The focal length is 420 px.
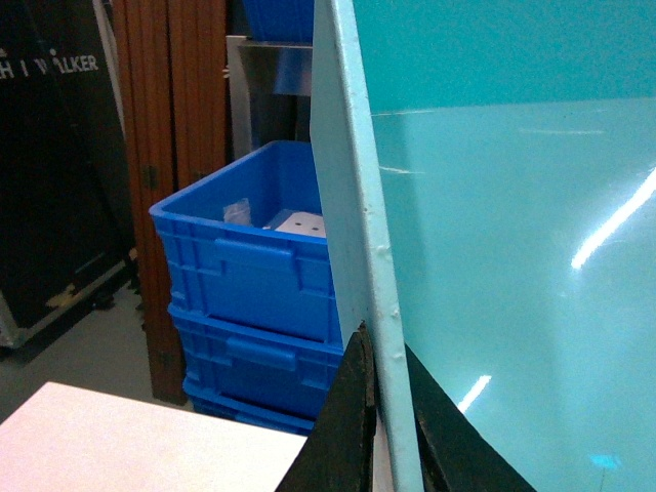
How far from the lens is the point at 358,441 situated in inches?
2.58

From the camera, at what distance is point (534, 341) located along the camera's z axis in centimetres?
17.5

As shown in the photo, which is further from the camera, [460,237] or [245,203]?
[245,203]

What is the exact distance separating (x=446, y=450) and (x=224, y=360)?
2.058 ft

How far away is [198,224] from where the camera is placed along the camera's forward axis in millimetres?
523

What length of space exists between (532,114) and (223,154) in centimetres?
77.0

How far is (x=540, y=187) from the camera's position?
19.2cm

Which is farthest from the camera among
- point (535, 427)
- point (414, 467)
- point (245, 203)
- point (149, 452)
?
point (245, 203)

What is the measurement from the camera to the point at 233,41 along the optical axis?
0.731m

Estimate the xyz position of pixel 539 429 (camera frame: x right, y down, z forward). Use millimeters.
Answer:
(81, 70, 165)

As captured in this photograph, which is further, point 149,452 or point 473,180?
point 149,452

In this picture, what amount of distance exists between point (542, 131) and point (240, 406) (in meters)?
0.634

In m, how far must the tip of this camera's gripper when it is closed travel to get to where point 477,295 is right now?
0.091

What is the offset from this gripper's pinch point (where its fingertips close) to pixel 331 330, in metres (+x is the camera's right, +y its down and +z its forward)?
(-0.017, 0.076, 0.446)

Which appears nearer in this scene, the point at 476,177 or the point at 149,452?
the point at 476,177

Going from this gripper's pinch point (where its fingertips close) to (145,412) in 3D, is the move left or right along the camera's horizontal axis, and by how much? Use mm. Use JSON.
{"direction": "left", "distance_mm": 246}

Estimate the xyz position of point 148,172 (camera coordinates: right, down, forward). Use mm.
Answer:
(-448, -197, 976)

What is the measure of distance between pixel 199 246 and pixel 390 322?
1.686 ft

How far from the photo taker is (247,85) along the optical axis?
765 mm

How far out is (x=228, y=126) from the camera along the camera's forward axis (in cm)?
86.1

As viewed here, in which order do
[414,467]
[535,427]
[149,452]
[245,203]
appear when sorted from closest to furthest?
[414,467] < [535,427] < [149,452] < [245,203]

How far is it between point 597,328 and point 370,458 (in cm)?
15.4

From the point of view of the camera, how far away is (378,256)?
0.241ft

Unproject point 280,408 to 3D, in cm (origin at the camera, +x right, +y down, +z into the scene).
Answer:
(-9.2, 24.7, 66.7)

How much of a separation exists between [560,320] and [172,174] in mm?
934

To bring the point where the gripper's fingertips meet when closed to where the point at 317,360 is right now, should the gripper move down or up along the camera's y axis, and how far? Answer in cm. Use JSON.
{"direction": "down", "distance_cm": 12.2}

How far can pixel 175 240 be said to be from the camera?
1.828 feet
